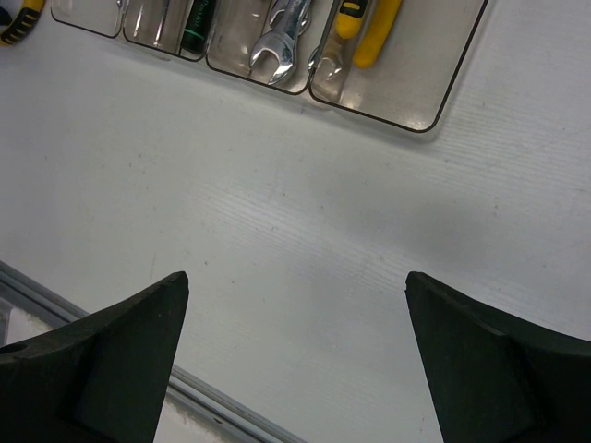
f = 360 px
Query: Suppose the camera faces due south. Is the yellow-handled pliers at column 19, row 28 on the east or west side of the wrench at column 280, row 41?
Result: east
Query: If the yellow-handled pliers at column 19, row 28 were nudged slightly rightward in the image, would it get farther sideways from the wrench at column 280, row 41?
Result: no
